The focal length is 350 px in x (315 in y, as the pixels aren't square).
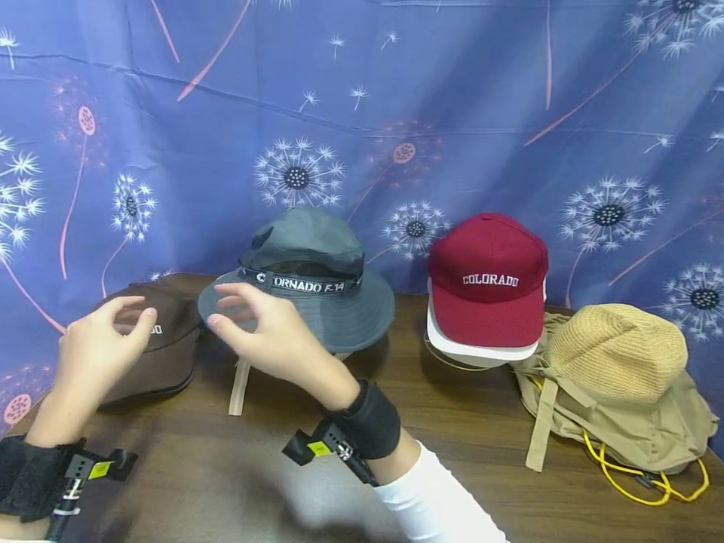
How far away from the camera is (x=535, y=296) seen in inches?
22.28

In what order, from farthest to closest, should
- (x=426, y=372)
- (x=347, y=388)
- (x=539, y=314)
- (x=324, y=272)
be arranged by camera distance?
(x=426, y=372) > (x=539, y=314) > (x=324, y=272) > (x=347, y=388)

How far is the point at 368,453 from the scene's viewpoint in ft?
0.986

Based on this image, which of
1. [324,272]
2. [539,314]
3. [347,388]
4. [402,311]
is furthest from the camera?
[402,311]

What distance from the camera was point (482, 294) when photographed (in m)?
0.554

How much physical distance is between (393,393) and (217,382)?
287mm

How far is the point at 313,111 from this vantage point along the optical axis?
2.009 feet

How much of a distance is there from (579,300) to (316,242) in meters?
0.726

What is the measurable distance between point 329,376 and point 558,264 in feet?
2.395

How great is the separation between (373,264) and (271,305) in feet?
1.668

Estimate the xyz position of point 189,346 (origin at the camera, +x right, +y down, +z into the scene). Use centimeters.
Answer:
(-29.6, 14.3, 57.8)

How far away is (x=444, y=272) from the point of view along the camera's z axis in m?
0.584

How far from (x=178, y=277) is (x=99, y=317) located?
496 mm

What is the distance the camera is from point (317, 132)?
25.02 inches

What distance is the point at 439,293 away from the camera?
593mm

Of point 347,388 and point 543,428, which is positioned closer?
point 347,388

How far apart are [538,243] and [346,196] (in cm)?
35.8

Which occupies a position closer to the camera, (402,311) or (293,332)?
(293,332)

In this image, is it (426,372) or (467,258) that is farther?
(426,372)

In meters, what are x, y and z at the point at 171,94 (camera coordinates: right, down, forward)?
(-0.335, -0.345, 0.593)

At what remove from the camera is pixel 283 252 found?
1.556ft

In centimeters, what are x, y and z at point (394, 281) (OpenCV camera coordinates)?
(7.7, 2.8, 86.0)

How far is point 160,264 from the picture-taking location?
0.780 m
